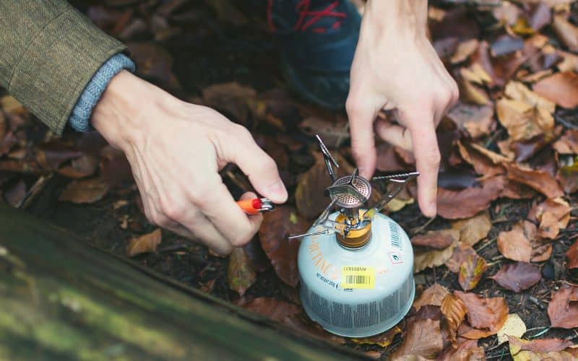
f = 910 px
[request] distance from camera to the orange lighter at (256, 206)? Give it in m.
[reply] Somewhere near 0.84 metres.
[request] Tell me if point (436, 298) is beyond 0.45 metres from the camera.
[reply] Yes.
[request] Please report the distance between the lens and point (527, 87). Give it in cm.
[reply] 123 centimetres or so.
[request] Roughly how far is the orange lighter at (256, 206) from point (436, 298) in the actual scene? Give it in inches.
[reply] I'd say 10 inches.
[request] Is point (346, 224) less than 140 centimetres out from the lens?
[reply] Yes.
